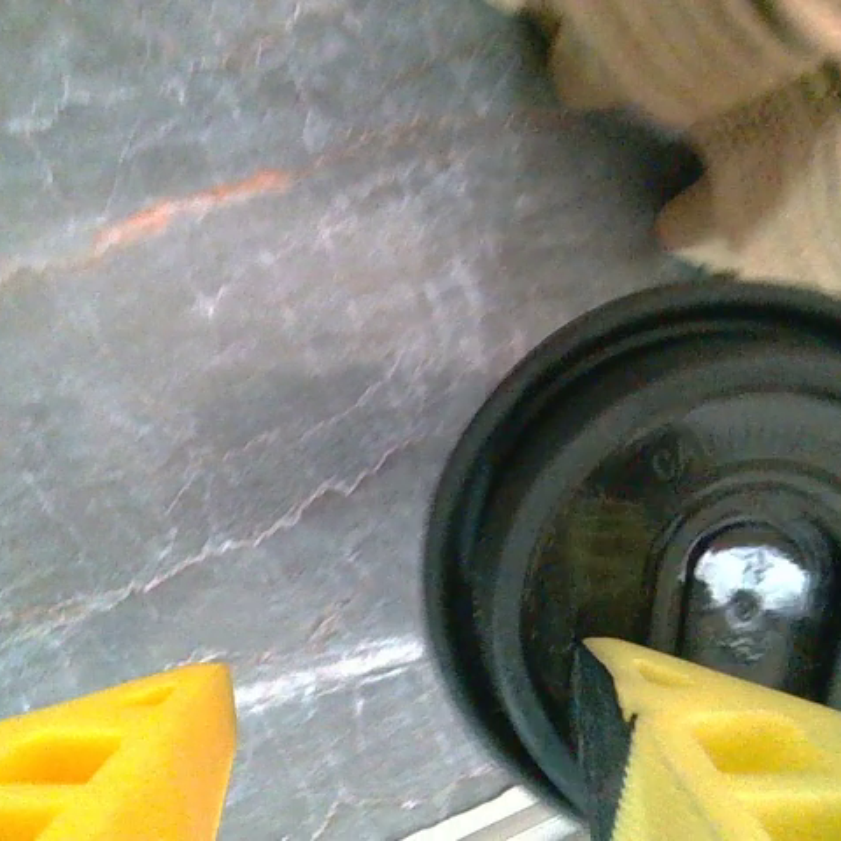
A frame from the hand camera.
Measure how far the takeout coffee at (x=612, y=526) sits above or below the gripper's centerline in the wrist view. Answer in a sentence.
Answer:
Seen from the wrist camera, the takeout coffee at (x=612, y=526) sits off the gripper axis vertically, at 1.3 centimetres up.
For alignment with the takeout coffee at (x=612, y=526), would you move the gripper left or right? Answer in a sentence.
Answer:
The takeout coffee at (x=612, y=526) is positioned to the gripper's right.
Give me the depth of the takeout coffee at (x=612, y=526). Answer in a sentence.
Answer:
From the viewpoint of this photo, the takeout coffee at (x=612, y=526) is 10.3 centimetres away.
